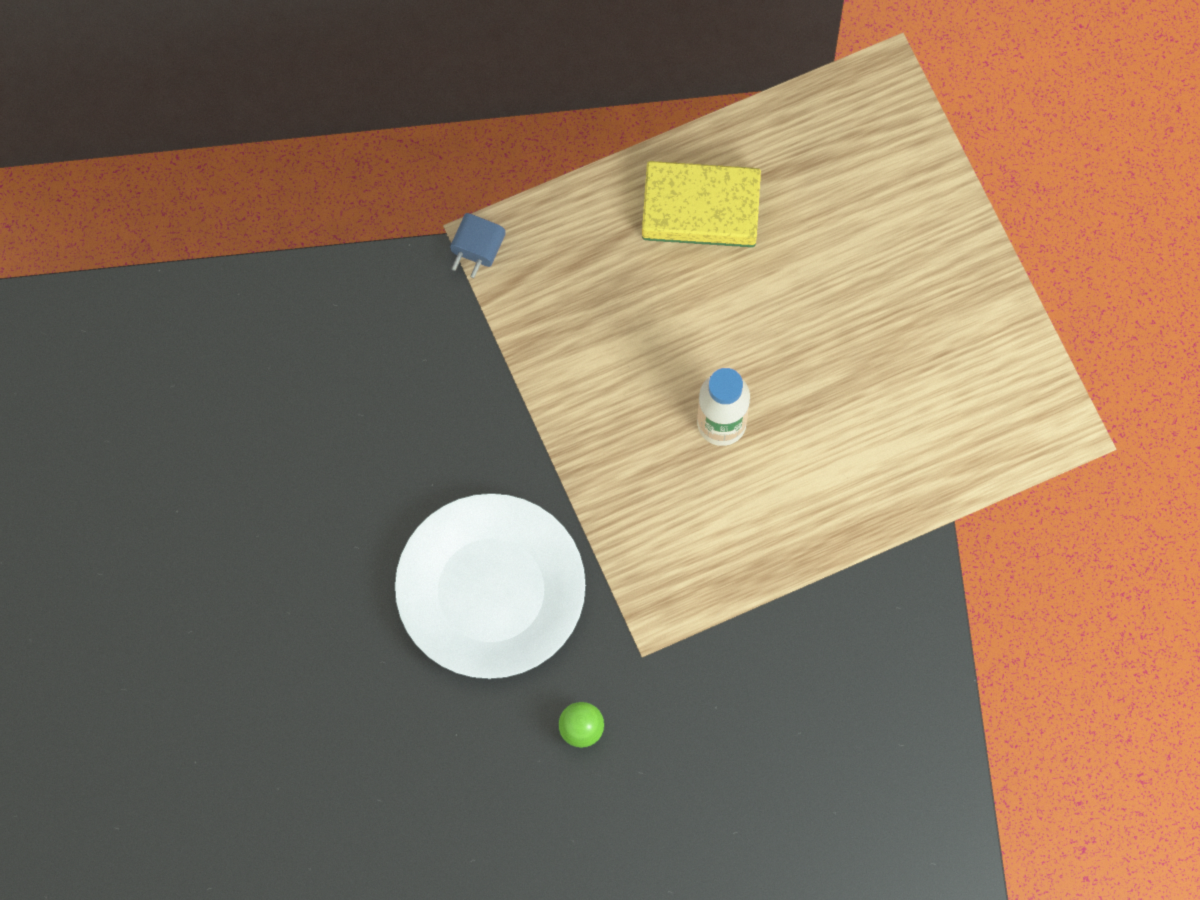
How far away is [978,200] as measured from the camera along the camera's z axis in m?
3.089

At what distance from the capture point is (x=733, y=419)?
2.949m

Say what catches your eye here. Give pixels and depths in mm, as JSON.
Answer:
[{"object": "charger", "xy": [477, 241], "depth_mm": 3052}, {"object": "plate", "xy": [490, 586], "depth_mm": 2985}]

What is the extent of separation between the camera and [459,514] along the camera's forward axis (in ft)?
9.812

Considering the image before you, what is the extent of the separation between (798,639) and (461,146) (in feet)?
3.242

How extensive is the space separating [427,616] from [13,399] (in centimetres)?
43.4

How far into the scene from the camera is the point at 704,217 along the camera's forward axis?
305.4 centimetres

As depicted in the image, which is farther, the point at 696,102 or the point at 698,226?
the point at 696,102

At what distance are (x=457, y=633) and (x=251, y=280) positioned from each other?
0.387 m

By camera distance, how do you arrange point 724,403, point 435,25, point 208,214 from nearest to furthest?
point 724,403 → point 435,25 → point 208,214

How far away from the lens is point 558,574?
2981mm

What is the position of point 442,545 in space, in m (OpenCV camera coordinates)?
(-0.141, 0.086, 2.990)

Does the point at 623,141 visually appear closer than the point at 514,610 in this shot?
No

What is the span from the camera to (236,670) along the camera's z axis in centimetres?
296.9

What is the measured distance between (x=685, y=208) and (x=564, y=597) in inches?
14.93

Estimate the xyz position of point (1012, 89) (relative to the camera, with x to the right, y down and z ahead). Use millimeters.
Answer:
(466, -408, 3768)

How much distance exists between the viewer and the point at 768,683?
2963 mm

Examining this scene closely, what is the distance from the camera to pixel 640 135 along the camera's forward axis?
3755 mm
